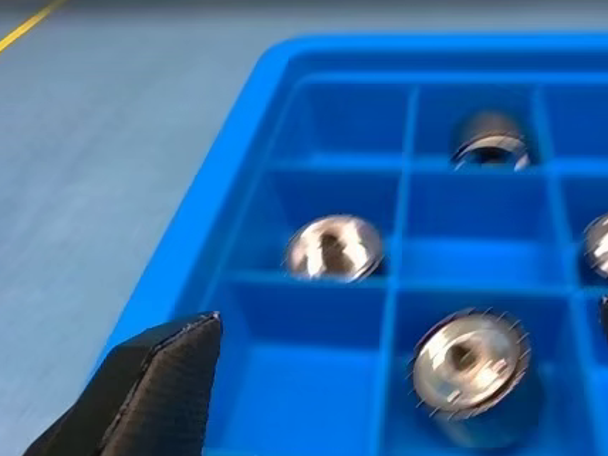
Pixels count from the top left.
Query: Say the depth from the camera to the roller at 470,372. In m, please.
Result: Close to 0.163 meters.
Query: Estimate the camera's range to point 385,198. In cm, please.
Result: About 22.7 centimeters from the camera.
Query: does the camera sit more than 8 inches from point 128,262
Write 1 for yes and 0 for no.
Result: 1
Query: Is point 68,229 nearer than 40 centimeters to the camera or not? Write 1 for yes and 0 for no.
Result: 1
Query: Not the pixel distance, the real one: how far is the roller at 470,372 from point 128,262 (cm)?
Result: I'd say 16.6 centimeters.
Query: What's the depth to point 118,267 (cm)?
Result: It's about 26.1 centimeters away.
